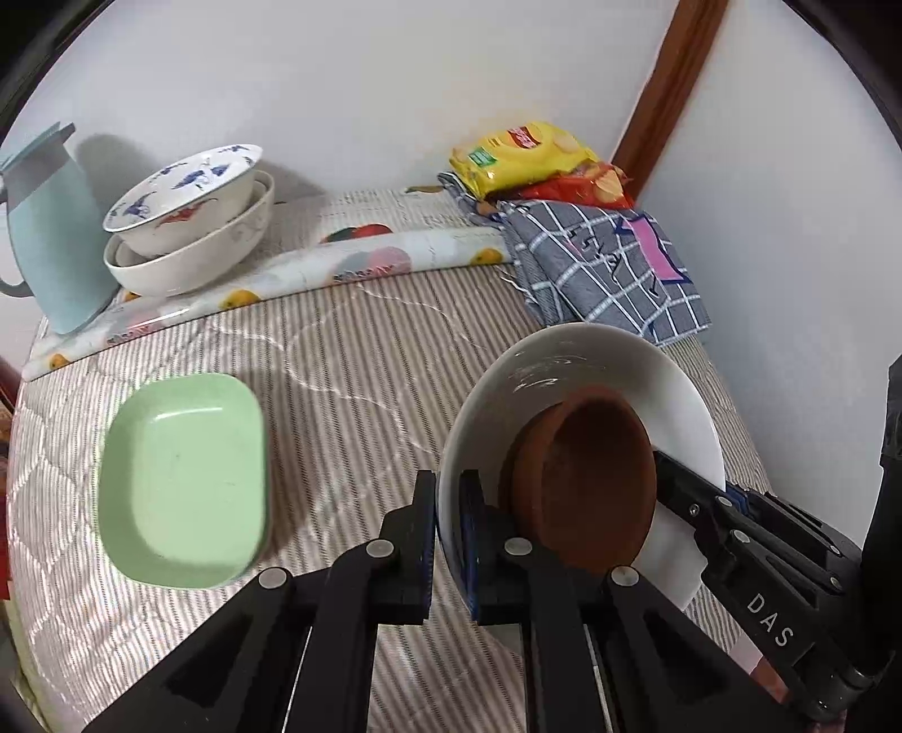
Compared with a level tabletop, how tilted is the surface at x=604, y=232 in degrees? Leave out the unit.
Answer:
41
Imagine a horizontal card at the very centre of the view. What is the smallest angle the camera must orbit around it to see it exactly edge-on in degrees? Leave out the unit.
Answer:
55
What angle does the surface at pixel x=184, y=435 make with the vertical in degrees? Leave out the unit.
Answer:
78
